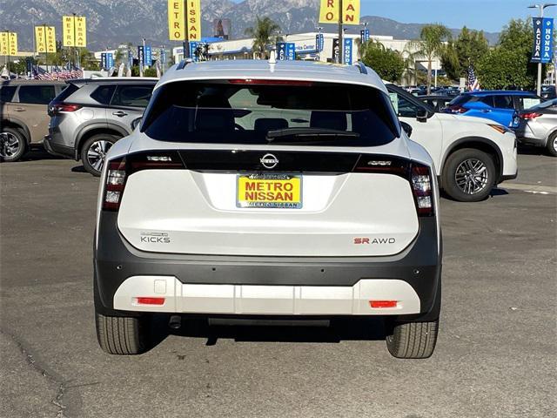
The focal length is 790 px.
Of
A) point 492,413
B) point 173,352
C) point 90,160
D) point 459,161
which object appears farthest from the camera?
point 90,160

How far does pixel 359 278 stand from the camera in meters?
4.03

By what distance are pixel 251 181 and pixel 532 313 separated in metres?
2.88

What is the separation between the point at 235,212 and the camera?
4055mm

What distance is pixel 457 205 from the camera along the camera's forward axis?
11.7m

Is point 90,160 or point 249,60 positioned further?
point 90,160

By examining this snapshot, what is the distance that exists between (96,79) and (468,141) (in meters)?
7.57

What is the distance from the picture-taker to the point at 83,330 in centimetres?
536

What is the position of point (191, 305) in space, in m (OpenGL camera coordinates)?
(-0.45, -0.49, -4.05)

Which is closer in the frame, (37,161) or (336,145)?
(336,145)

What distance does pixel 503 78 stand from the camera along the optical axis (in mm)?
48344

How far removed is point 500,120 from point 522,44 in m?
29.6

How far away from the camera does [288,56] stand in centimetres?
7400

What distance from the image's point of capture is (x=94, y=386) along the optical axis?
4367 mm

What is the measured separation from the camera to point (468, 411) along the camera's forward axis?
4.08 m

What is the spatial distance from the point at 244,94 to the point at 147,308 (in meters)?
1.32

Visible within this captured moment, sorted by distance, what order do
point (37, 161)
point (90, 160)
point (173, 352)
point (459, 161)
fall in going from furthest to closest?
point (37, 161) > point (90, 160) > point (459, 161) > point (173, 352)

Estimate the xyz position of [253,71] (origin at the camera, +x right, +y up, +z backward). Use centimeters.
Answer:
(-14, 80, -459)

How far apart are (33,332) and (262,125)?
2.25 meters

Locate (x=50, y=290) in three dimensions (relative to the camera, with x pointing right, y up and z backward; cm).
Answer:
(-187, -67, -650)

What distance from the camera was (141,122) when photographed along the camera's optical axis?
4488 millimetres

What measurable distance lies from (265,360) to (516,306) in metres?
2.30
